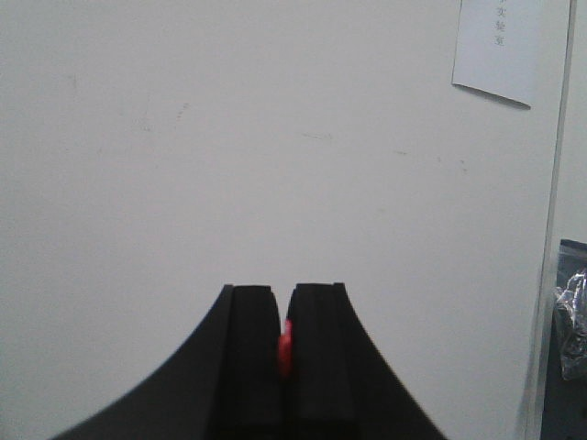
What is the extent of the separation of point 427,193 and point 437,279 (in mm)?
168

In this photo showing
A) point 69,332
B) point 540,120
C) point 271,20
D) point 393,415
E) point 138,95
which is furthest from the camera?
point 540,120

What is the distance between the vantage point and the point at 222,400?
7.8cm

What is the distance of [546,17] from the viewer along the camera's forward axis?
3.283 ft

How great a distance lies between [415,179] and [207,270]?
17.13 inches

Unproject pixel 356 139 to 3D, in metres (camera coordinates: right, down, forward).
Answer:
(0.138, -0.112, 0.846)

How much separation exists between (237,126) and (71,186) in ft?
0.911

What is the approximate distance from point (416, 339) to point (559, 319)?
31.2 cm

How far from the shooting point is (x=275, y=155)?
79.6 centimetres

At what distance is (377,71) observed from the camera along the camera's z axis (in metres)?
0.865

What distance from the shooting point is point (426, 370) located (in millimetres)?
871

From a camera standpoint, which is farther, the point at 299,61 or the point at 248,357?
the point at 299,61

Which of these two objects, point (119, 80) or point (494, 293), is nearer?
point (119, 80)

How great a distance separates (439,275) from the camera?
89.1cm

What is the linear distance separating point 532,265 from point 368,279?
0.386m

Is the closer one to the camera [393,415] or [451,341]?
[393,415]

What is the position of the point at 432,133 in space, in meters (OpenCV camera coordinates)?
(0.296, -0.131, 0.898)

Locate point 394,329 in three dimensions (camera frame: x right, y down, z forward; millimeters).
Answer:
(211, 245, 854)

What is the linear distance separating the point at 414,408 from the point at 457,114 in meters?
0.930

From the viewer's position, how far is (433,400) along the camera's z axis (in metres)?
0.872

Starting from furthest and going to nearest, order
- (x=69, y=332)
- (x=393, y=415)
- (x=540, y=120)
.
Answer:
(x=540, y=120), (x=69, y=332), (x=393, y=415)

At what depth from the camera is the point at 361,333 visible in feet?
0.309

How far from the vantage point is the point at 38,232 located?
2.225 feet
